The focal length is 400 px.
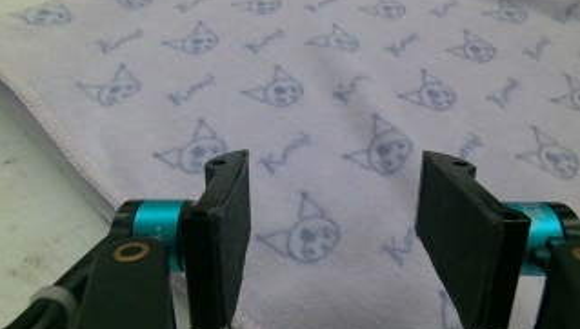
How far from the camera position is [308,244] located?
153mm

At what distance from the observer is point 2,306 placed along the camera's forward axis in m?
0.134

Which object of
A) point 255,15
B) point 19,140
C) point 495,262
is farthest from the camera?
point 255,15

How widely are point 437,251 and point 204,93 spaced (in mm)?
147

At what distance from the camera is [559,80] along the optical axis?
223 mm

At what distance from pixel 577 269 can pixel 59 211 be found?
0.551 feet

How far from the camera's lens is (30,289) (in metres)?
0.138

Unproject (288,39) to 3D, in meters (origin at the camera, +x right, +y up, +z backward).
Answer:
(-0.001, 0.075, -0.236)

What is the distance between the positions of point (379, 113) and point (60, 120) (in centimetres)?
15.3

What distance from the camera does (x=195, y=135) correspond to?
18.5cm

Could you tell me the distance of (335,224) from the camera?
0.159m

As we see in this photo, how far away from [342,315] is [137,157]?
0.110m

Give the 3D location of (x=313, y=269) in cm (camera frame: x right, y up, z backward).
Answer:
(0.9, -3.9, -14.6)

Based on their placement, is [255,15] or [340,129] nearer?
[340,129]

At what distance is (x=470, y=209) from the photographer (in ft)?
0.257

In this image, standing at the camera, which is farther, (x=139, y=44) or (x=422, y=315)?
(x=139, y=44)

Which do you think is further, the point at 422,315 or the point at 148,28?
the point at 148,28

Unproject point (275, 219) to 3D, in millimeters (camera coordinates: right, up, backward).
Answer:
(-6, -22, -159)

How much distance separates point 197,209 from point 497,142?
16.7 cm

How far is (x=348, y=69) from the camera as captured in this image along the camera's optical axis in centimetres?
22.0

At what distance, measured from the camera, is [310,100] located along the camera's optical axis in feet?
0.667

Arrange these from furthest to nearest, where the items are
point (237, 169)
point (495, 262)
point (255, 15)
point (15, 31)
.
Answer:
1. point (255, 15)
2. point (15, 31)
3. point (237, 169)
4. point (495, 262)

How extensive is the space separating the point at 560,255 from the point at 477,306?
17mm
